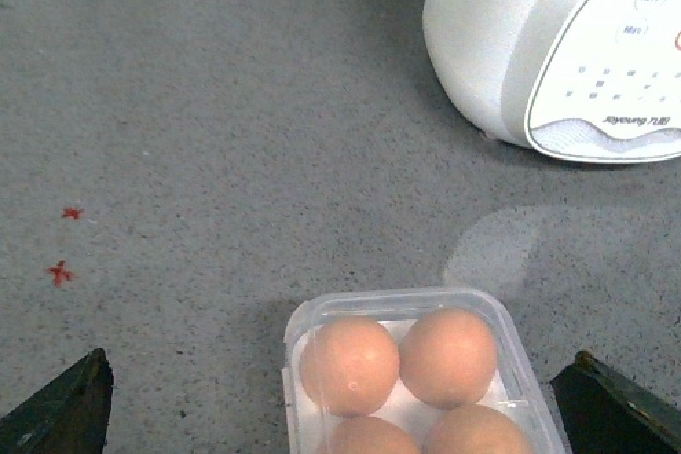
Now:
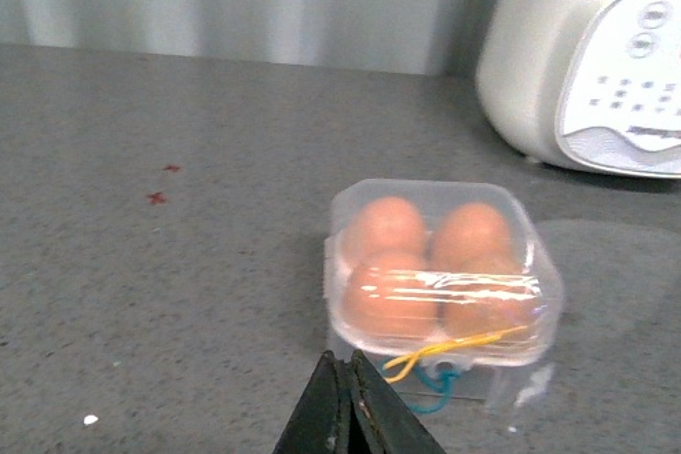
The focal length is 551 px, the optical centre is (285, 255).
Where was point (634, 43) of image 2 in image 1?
[622, 29]
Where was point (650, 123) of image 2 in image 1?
[627, 112]
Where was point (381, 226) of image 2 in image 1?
[352, 374]
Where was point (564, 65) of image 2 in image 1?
[537, 50]
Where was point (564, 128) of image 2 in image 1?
[534, 121]
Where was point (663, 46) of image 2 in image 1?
[654, 30]
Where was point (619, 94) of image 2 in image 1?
[599, 84]
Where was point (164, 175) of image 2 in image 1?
[63, 228]
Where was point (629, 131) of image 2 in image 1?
[604, 121]
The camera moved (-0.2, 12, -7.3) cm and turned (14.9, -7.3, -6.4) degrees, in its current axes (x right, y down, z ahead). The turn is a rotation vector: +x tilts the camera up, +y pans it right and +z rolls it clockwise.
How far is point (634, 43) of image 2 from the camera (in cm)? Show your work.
In image 1: (622, 29)
Lens distortion: small
Without the rotation = (622, 29) rotated by (-14.9, 7.3, 6.4) degrees = (718, 213)
Disparity in y = 213 − 43 = 170 px
Pixels from centre = 213 − 255 = -42 px
Depth = (focal length × move down − pixels from centre × move ahead) ÷ disparity = (551 × 12 − (-42) × (-7.3)) ÷ 170 = (6612 − 306.6) ÷ 170 = 6305.4 ÷ 170 = 37.1 cm
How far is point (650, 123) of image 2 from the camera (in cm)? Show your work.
In image 1: (627, 112)
Lens distortion: small
Without the rotation = (627, 112) rotated by (-14.9, 7.3, 6.4) degrees = (730, 297)
Disparity in y = 297 − 123 = 174 px
Pixels from centre = 297 − 255 = 42 px
Depth = (focal length × move down − pixels from centre × move ahead) ÷ disparity = (551 × 12 − 42 × (-7.3)) ÷ 174 = (6612 − (-306.6)) ÷ 174 = 6918.6 ÷ 174 = 39.8 cm
